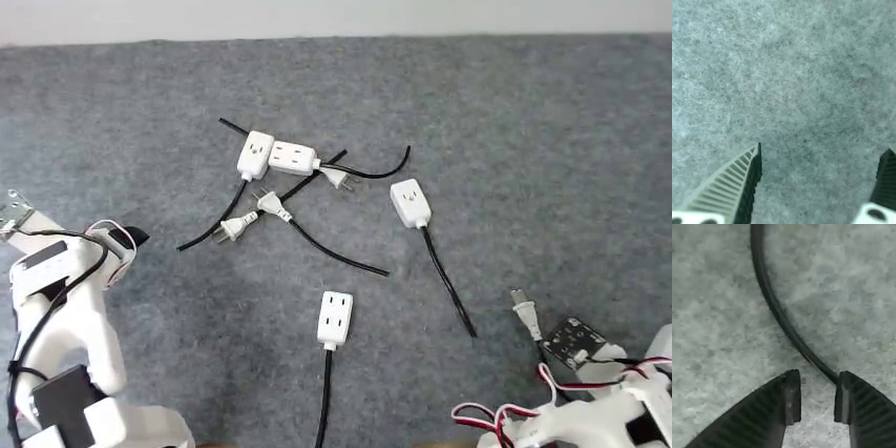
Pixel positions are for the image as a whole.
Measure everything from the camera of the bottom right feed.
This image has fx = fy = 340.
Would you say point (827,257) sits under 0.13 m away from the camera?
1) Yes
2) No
1

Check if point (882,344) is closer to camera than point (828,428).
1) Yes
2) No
1

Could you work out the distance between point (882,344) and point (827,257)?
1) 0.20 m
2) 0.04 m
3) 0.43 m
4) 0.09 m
2

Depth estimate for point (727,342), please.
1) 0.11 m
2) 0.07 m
1

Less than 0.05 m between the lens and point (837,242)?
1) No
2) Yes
1

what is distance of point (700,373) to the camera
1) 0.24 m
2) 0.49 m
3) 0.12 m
3

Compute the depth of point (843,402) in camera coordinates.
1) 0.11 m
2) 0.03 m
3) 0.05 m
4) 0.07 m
1

